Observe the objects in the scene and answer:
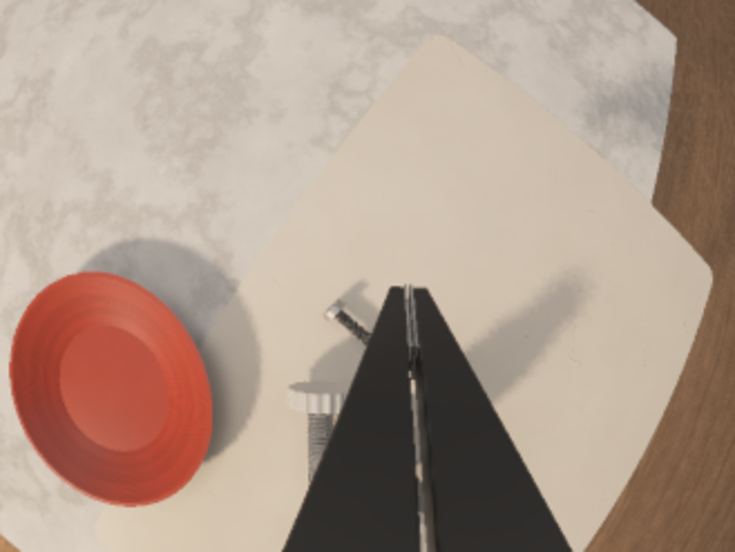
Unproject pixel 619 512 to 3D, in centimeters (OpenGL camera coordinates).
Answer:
(74.6, -73.9, -95.9)

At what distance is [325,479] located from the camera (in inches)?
2.89

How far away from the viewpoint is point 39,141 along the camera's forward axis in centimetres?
23.2

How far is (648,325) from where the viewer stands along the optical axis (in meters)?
0.290

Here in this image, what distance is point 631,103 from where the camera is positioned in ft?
0.995

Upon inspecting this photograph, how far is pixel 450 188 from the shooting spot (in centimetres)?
27.1

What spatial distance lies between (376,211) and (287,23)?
0.158m

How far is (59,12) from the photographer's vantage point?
235mm

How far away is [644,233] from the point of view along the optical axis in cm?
29.5

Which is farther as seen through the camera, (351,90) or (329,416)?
(351,90)

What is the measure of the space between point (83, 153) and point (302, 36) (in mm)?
180

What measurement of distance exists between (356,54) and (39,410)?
0.335 meters

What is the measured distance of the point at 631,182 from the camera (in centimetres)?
29.6

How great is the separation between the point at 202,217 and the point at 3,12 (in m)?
0.315

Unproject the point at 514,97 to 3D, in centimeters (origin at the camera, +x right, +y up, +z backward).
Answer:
(11.3, 13.6, -28.4)

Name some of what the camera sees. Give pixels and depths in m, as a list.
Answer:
- plate (110, 389): 0.229 m
- bolt (347, 320): 0.247 m
